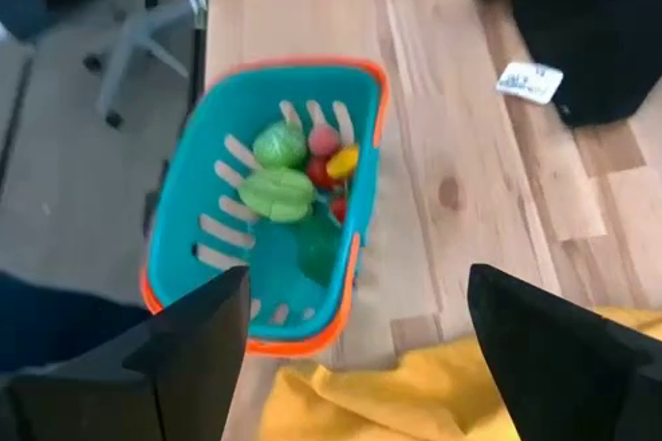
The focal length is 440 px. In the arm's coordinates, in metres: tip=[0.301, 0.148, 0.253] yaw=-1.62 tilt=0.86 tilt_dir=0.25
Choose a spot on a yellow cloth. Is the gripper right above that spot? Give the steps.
Yellow cloth: at (426, 404)
Going straight down, the gripper lands at: (446, 371)
Error right in the image ≈ -0.016 m
Error up in the image ≈ -0.023 m
Image right, in the arm's axes = (cos(yaw), sin(yaw)) = (cos(-1.62), sin(-1.62)) = (-0.049, -0.999)
Image up, in the arm's axes = (-sin(yaw), cos(yaw)) = (0.999, -0.049)
Move = error right × image right + error up × image up = -0.016 × (-0.049, -0.999) + (-0.023) × (0.999, -0.049) = (-0.022, 0.017) m
Goal = tip + move = (0.301, 0.148) + (-0.022, 0.017) = (0.279, 0.165) m
Distance to move = √((-0.022)² + 0.017²) = 0.028 m
Lined up (within 0.02 m)? 0.028 ≥ 0.02, so no
